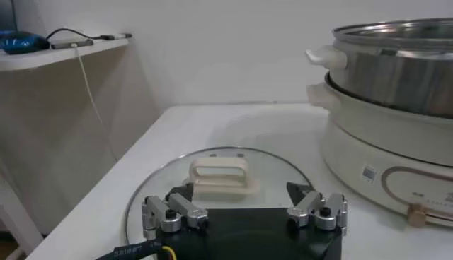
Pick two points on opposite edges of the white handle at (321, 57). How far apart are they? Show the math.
Actual span: about 5.1 cm
Endpoints: (306, 57), (346, 57)
Span in the image = 346 - 306 = 40 px
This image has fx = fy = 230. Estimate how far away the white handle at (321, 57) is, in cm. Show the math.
Depth = focal length * actual span / span in the image = 230 * 5.1 / 40 = 29.3 cm
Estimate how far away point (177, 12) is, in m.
0.622
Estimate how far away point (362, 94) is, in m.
0.285
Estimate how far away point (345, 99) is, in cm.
30.9
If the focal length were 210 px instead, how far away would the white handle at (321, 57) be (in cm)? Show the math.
Depth = focal length * actual span / span in the image = 210 * 5.1 / 40 = 26.8 cm
